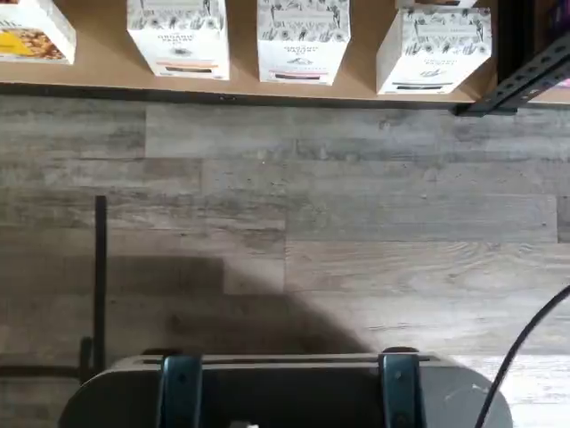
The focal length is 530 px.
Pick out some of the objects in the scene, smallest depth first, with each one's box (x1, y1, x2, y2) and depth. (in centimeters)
white tea box: [257, 0, 351, 86]; 70.4 cm
white tea box: [377, 7, 492, 95]; 70.7 cm
white tea box: [127, 0, 230, 80]; 72.1 cm
white tea box: [0, 0, 77, 64]; 74.5 cm

